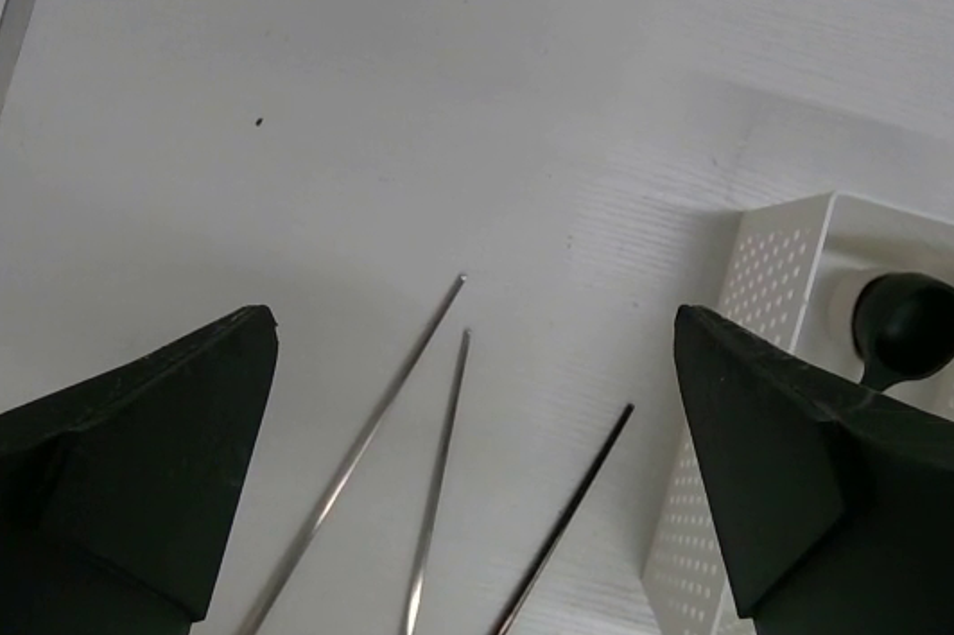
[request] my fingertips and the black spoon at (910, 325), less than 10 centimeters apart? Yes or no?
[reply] No
